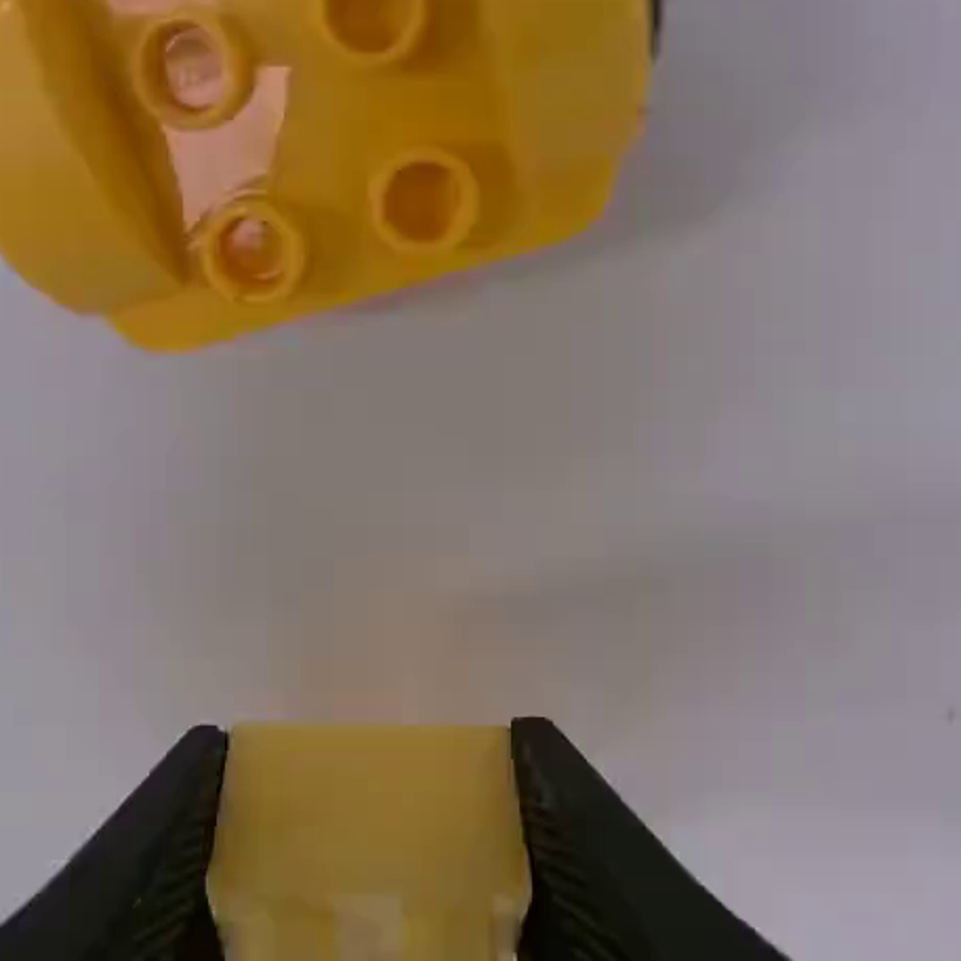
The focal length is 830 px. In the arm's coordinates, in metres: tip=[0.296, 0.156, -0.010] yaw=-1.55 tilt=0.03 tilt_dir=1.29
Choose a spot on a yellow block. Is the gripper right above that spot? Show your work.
Yellow block: pixel (371, 825)
Spot straight below the gripper: (376, 768)
Gap right in the picture ≈ -0.001 m
Gap up in the picture ≈ 0.004 m
Picture right, in the arm's axes = (cos(yaw), sin(yaw)) = (cos(-1.55), sin(-1.55)) = (0.021, -1.000)
Picture up, in the arm's axes = (-sin(yaw), cos(yaw)) = (1.000, 0.021)
Move = gap right × picture right + gap up × picture up = -0.001 × (0.021, -1.000) + 0.004 × (1.000, 0.021) = (0.004, 0.001) m
New position = tip + move = (0.296, 0.156) + (0.004, 0.001) = (0.300, 0.157) m
Length of the move = √(0.004² + 0.001²) = 0.004 m
Lined up (within 0.02 m)? 0.004 < 0.02, so yes
